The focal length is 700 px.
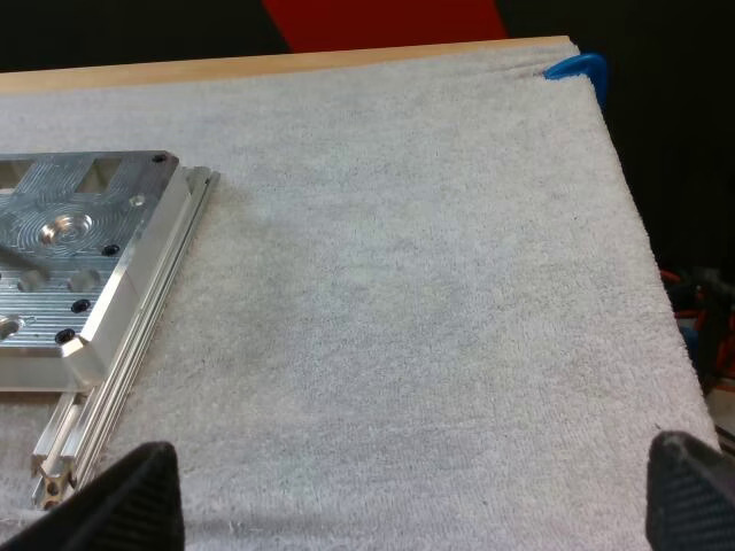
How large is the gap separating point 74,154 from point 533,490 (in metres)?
0.38

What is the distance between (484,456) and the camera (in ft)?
1.20

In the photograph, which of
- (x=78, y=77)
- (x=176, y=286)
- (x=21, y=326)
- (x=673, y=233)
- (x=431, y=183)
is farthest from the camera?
(x=673, y=233)

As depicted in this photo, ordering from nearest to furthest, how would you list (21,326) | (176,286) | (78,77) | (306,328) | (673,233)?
1. (21,326)
2. (306,328)
3. (176,286)
4. (78,77)
5. (673,233)

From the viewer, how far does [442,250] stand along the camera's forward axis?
1.569 feet

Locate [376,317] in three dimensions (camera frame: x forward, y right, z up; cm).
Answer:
(44.0, 0.0, -1.9)

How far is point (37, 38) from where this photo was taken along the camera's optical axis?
0.98 m

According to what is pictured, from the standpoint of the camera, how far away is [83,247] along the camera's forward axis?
42.9 cm

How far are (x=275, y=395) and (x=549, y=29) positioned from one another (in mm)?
753

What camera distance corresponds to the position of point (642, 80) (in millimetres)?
1009

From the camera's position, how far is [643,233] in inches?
18.77

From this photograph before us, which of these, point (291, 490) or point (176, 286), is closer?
point (291, 490)

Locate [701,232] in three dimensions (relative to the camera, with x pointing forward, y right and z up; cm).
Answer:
(122.0, 56.2, 9.5)

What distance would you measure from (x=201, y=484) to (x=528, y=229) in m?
0.27

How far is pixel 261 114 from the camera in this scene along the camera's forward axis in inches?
24.44

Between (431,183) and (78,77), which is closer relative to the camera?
(431,183)

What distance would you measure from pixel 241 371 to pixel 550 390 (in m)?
0.18

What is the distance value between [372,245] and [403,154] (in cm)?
11.0

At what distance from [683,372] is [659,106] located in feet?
2.48

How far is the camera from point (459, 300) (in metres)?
0.44

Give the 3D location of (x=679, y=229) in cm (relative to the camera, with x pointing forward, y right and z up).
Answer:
(121.6, 52.3, 10.0)

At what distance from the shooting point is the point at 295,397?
0.40 m

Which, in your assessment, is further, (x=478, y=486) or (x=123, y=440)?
(x=123, y=440)
